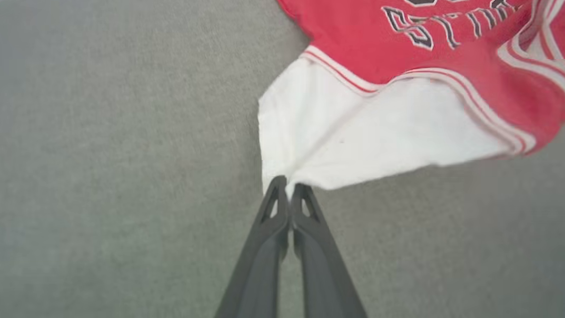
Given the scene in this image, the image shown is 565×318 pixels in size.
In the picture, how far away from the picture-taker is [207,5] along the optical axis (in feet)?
0.824

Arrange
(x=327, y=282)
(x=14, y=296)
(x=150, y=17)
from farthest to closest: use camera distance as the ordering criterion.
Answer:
(x=150, y=17), (x=14, y=296), (x=327, y=282)

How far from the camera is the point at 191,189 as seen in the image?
7.19 inches

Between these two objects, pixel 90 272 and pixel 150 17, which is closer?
pixel 90 272

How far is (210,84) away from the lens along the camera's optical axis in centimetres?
21.2

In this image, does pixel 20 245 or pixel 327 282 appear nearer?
pixel 327 282

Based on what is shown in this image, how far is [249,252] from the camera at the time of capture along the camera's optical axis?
67mm

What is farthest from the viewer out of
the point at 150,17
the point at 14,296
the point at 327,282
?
the point at 150,17

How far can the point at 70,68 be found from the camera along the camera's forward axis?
0.730 feet

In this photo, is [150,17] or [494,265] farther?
[150,17]

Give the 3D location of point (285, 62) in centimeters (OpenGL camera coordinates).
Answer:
(0.3, 8.4, -22.1)

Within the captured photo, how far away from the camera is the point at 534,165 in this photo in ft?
0.658

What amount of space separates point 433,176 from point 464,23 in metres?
0.157

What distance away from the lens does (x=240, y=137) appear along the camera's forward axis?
196 mm

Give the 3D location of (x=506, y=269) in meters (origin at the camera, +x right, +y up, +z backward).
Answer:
(0.162, -0.081, -0.181)

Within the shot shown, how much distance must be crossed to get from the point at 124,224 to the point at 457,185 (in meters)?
0.237

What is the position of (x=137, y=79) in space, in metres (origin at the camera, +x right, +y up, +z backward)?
(-0.121, 0.067, -0.216)

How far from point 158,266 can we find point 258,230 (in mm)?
127

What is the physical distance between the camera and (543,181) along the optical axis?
0.198 m

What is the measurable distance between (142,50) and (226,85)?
0.287ft

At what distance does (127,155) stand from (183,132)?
4.2 cm

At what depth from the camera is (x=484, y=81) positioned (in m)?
0.158

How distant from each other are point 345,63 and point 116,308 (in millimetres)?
225
